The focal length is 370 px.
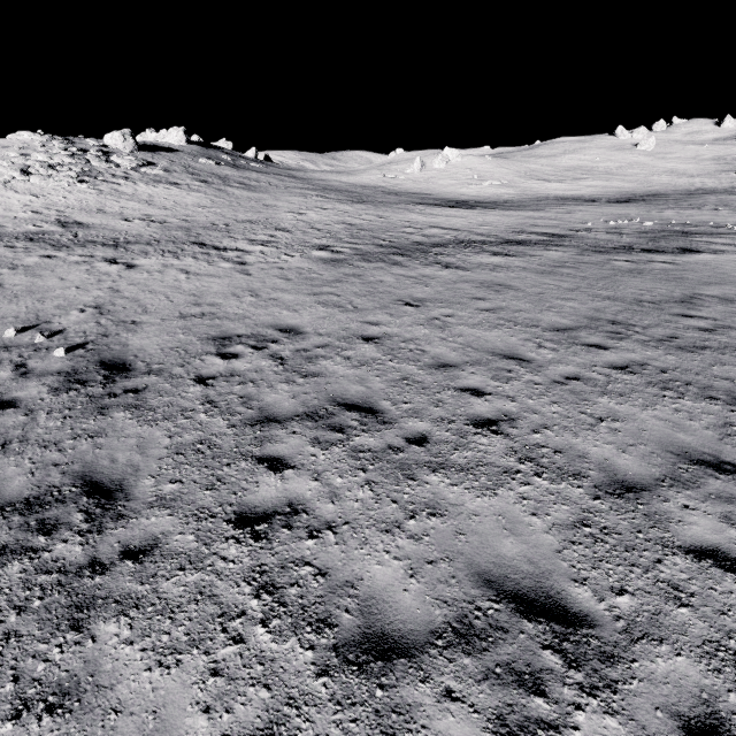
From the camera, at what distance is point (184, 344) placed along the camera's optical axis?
9.48 meters

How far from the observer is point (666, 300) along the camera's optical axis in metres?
12.0

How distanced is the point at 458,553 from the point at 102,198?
34859mm

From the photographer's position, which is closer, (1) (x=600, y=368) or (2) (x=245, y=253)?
(1) (x=600, y=368)

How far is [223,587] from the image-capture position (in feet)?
13.4

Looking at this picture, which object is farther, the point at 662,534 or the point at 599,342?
the point at 599,342

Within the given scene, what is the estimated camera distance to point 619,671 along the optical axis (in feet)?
11.2

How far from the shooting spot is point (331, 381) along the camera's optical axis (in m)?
7.88

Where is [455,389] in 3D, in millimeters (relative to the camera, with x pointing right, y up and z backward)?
(1809, -437, -7566)

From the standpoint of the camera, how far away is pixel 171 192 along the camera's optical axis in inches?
1255

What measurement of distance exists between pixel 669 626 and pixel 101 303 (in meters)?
15.4

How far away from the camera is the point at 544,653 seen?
11.6 feet

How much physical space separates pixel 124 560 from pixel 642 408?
859 cm

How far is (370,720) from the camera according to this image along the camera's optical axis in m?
3.12

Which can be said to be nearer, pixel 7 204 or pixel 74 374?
pixel 74 374

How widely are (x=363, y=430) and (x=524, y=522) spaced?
2833mm

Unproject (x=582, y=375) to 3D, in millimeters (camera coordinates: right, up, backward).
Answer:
(4662, -162, -8000)

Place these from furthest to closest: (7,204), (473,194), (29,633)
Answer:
(473,194)
(7,204)
(29,633)

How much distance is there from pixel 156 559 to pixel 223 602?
108 centimetres

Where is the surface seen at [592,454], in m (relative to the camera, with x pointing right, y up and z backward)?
(3.59, -1.39, -5.88)

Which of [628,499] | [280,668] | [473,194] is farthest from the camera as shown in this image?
[473,194]

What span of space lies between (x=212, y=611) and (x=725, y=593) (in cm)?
553

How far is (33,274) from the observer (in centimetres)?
1469
